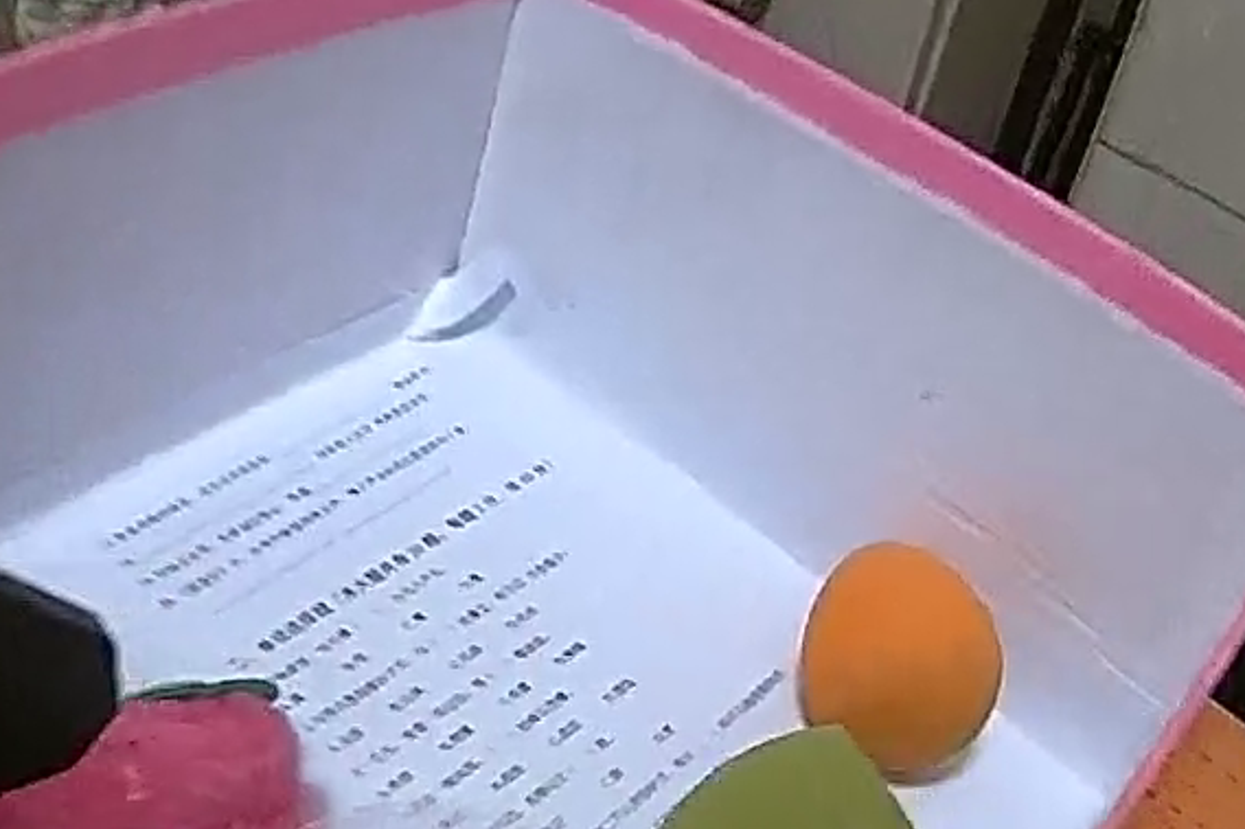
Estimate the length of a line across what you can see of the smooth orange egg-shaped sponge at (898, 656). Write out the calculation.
Physical span ≈ 4.3 cm
Edges: (818, 600), (988, 720)
Span in the image = √((988 - 818)² + (720 - 600)²) = 208 px
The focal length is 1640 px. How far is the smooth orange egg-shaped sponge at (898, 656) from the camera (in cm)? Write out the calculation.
Depth = focal length × physical span / span in the image = 1640 × 4.3 / 208 = 33.9 cm
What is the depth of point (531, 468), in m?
0.38
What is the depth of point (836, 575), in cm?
33.7
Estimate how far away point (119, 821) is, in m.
0.24
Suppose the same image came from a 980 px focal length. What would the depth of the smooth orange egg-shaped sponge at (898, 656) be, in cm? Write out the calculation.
Depth = focal length × physical span / span in the image = 980 × 4.3 / 208 = 20.3 cm
